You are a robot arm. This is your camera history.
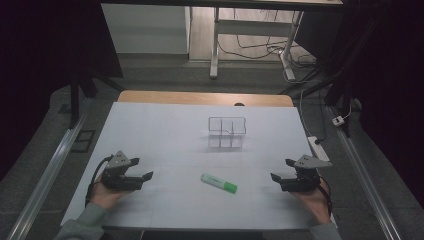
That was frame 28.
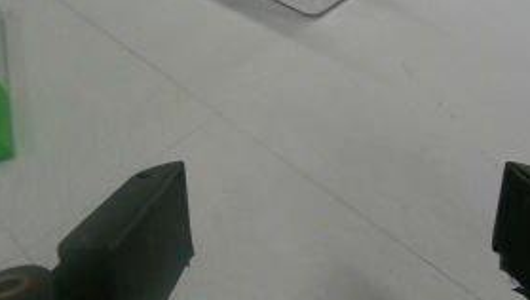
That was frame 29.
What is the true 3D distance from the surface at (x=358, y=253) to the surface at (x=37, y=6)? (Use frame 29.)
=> Somewhere around 23.6 cm.
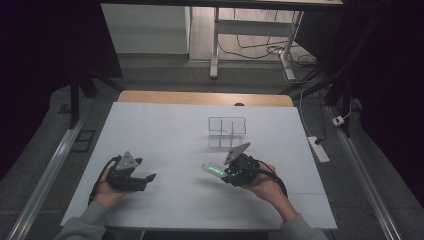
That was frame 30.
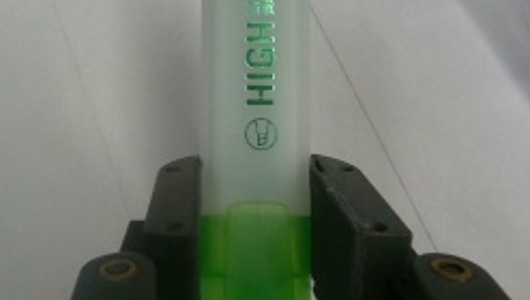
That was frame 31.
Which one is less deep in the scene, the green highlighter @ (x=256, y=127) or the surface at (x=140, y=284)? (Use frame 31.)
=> The surface at (x=140, y=284), it seems.
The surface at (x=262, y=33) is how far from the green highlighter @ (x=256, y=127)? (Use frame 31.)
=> 1.8 cm or so.
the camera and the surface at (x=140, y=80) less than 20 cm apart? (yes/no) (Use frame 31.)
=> yes
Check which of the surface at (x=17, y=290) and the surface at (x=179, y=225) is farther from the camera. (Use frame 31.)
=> The surface at (x=17, y=290) is the farther one.
